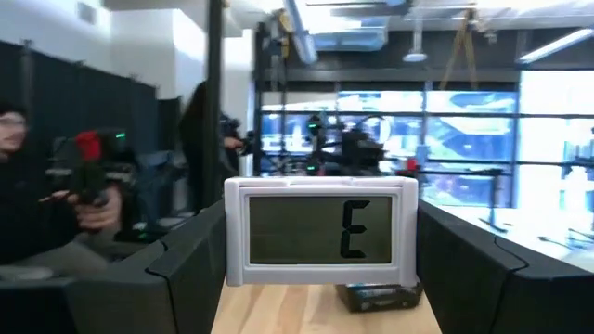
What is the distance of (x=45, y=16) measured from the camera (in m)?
2.749

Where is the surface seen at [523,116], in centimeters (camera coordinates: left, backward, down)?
(-273.8, -357.3, -56.9)

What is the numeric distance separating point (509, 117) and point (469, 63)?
815 millimetres

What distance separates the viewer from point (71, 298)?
36 millimetres

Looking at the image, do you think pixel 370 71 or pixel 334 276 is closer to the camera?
pixel 334 276

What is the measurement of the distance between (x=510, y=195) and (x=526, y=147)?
0.609 meters

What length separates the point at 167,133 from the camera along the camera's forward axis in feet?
12.029

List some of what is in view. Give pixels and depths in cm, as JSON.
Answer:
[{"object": "white calculator", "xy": [321, 231], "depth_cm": 9.4}]

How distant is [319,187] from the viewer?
95 millimetres

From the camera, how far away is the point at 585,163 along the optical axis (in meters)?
3.246

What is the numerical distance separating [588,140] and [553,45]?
3.749ft

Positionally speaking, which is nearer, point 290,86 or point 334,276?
point 334,276

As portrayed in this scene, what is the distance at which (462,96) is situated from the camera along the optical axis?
3727 millimetres

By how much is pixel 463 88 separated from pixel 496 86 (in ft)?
1.227

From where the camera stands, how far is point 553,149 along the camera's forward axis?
3.504 m

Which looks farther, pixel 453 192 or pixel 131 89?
pixel 453 192

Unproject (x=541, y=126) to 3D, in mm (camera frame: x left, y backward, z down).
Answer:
(-2919, -3533, -442)

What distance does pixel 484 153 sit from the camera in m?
3.683
